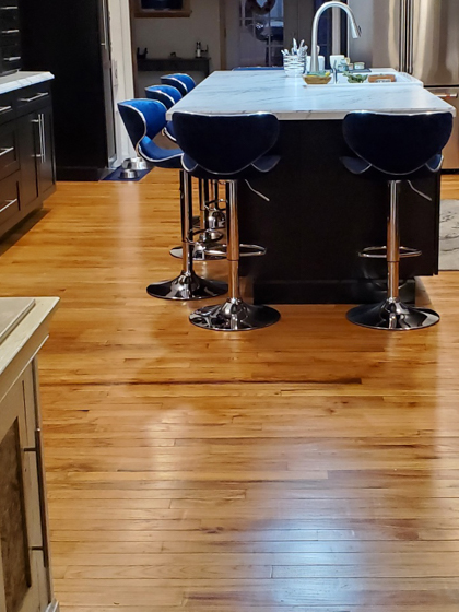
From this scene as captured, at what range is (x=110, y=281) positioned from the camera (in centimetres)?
512

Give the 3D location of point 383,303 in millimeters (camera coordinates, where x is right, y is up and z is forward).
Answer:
(714, 14, 4398)

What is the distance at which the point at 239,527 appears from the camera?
2.65 metres

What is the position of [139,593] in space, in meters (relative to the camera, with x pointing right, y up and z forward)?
(-0.21, -0.69, 2.37)

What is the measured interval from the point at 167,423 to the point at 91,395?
422 millimetres

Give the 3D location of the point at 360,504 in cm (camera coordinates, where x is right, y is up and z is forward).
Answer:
(37, -56, 274)

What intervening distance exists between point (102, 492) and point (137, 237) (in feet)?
11.1

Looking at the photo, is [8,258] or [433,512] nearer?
[433,512]

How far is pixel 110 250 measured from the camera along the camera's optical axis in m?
5.77

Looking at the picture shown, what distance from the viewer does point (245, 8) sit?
11.3 meters

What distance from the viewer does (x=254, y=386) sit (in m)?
3.62

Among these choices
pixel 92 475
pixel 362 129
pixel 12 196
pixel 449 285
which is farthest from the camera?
pixel 12 196

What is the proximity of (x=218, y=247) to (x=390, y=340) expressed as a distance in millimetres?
1707

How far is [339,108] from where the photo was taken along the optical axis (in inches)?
164

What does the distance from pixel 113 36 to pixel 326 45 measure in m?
2.06

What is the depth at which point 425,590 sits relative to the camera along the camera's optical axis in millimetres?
2334

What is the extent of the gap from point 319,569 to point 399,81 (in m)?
3.75

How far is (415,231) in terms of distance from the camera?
4.55 metres

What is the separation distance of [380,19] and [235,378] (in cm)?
504

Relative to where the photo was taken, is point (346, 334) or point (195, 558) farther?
point (346, 334)

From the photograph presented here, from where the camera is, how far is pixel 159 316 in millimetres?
4510

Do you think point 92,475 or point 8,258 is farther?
point 8,258

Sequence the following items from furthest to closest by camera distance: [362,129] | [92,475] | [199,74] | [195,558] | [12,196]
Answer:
[199,74]
[12,196]
[362,129]
[92,475]
[195,558]
